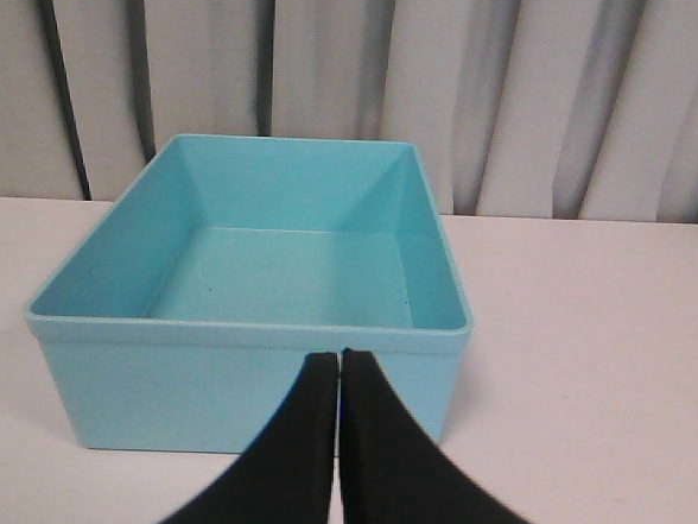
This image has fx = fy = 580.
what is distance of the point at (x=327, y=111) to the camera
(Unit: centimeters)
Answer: 60.7 centimeters
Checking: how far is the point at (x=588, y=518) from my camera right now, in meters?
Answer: 0.338 meters
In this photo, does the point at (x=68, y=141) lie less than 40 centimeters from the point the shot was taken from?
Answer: No
